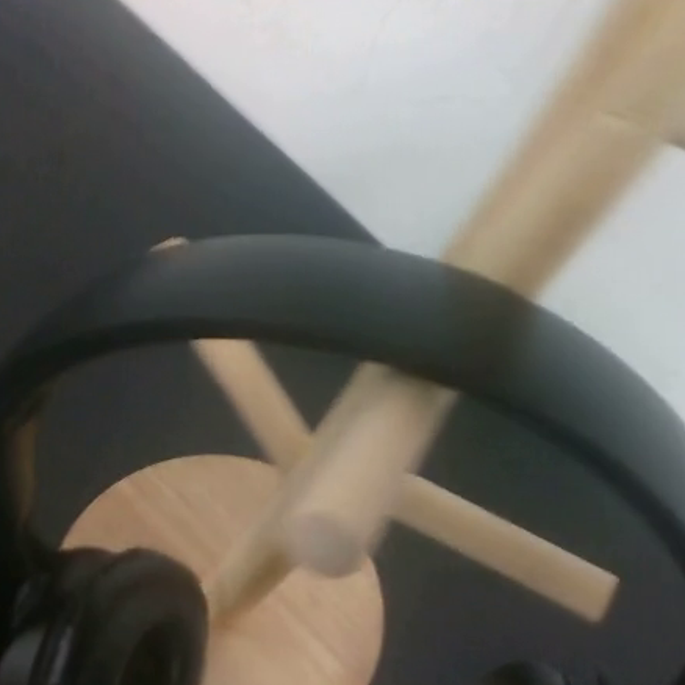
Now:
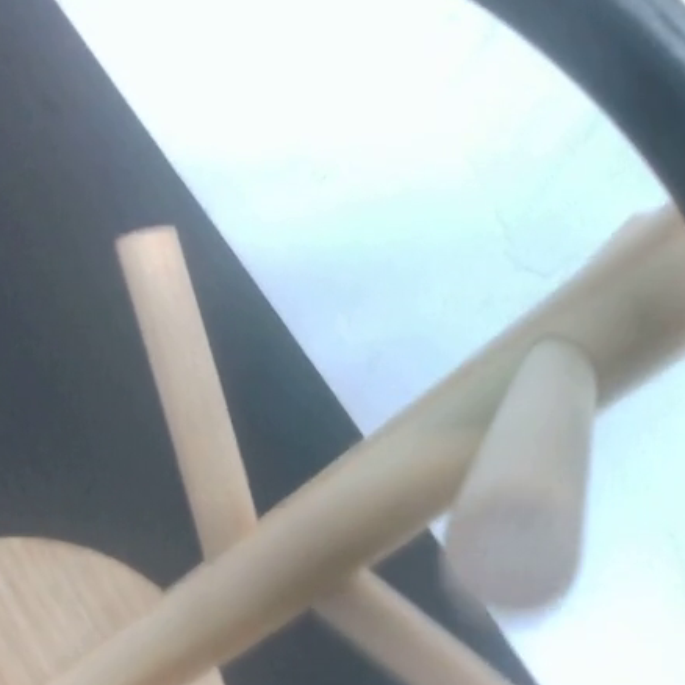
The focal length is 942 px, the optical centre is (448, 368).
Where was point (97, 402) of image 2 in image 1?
[213, 408]
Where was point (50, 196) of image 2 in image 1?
[147, 236]
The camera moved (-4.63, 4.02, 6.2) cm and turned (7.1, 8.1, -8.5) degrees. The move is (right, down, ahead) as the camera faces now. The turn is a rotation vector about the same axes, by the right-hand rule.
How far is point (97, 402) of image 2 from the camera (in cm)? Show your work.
In image 1: (213, 408)
Lens distortion: small
With the camera's turn undone = (213, 408) rotated by (-7.1, -8.1, 8.5) degrees = (50, 483)
Shift in y = 483 - 402 = 81 px
Pixels from centre = 483 - 368 = 115 px
Depth = (focal length × move down - pixels from centre × move ahead) / shift = (942 × 4.02 - 115 × 6.2) / 81 = (3786.84 - 713) / 81 = 3073.84 / 81 = 37.9 cm
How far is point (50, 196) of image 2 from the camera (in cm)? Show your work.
In image 1: (147, 236)
Lens distortion: small
With the camera's turn undone = (147, 236) rotated by (-7.1, -8.1, 8.5) degrees = (13, 294)
Shift in y = 294 - 196 = 98 px
Pixels from centre = 294 - 368 = -74 px
Depth = (focal length × move down - pixels from centre × move ahead) / shift = (942 × 4.02 - (-74) × 6.2) / 98 = (3786.84 - (-458.8)) / 98 = 4245.64 / 98 = 43.3 cm
